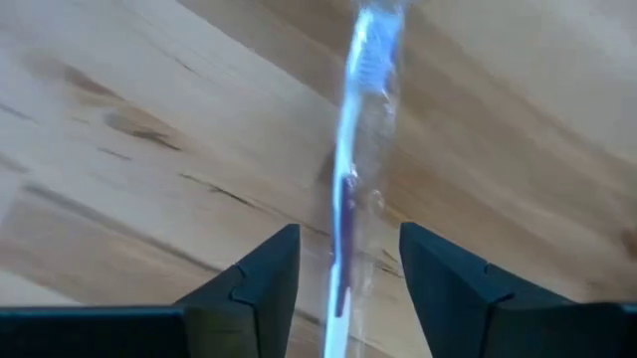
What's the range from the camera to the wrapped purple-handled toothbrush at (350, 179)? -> About 14.2 centimeters
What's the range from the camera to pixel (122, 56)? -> About 12.7 centimeters
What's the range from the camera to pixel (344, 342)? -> About 15.1 centimeters
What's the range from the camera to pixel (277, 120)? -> About 13.6 centimeters
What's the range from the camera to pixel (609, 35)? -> About 14.5 centimeters
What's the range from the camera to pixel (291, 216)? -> About 14.1 centimeters
